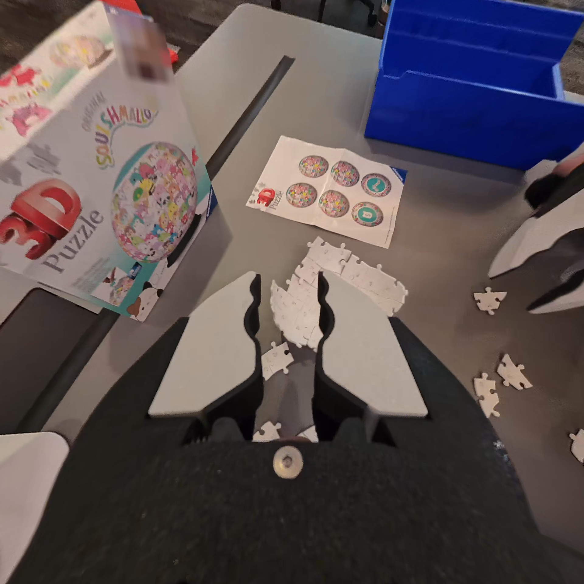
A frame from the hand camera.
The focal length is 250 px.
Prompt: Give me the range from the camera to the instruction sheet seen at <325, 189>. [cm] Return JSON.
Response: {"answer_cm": 36.4}

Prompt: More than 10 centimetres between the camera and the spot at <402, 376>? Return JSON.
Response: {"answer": false}

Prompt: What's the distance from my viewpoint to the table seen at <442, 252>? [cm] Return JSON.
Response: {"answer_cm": 33.6}

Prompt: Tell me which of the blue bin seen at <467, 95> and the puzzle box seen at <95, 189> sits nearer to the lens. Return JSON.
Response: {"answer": "puzzle box"}

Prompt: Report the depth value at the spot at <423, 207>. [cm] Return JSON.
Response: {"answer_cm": 36.1}

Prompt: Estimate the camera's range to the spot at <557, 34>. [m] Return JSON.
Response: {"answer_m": 0.377}

